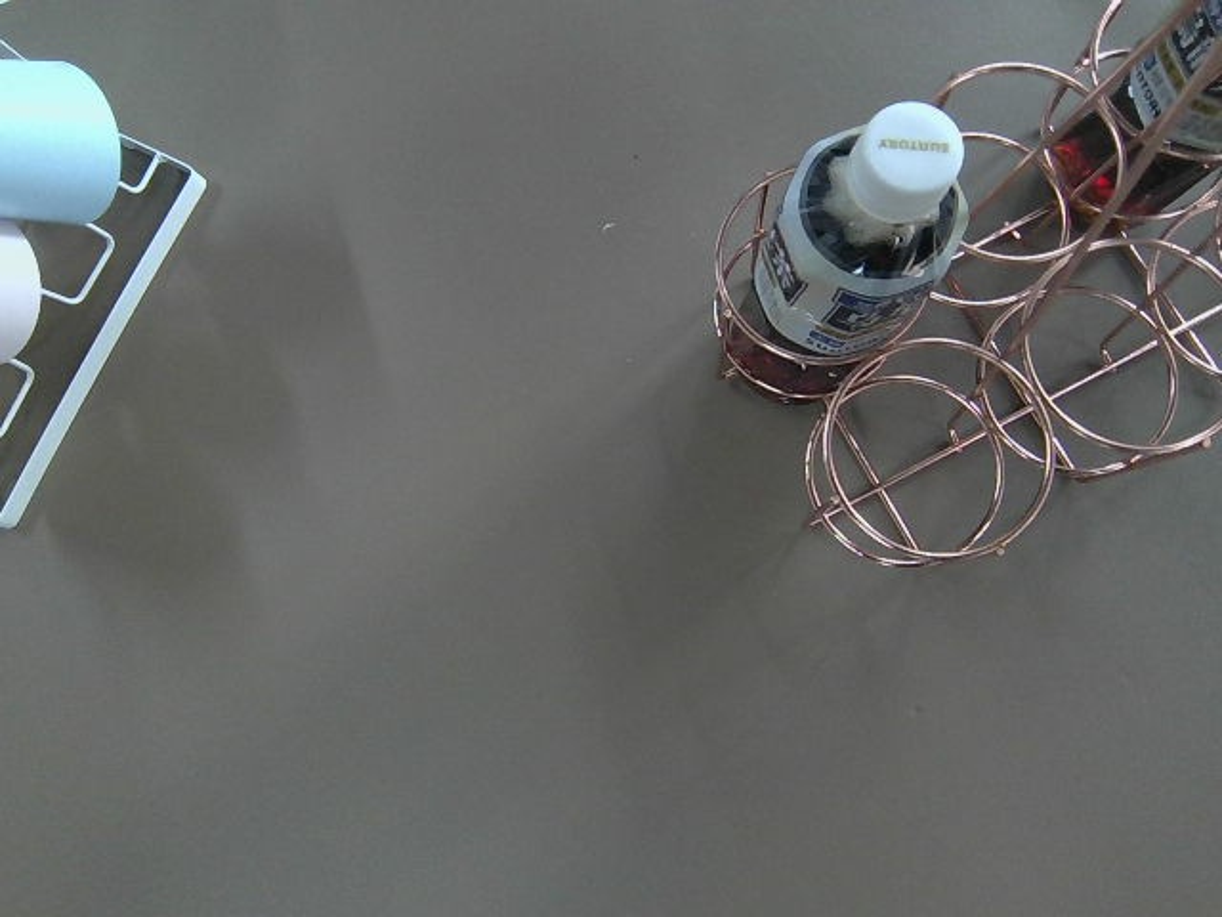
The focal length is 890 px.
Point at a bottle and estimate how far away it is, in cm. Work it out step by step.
Location: (863, 237)
Endpoints: (780, 212), (933, 286)
Span in pixels = sqrt((933 - 780)**2 + (286 - 212)**2) = 170 px
Actual span ~ 5.6 cm
Depth = focal length * actual span / span in pixels = 890 * 5.6 / 170 = 29.3 cm
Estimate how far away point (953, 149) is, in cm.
25.6
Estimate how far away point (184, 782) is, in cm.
45.7
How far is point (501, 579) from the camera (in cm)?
46.1
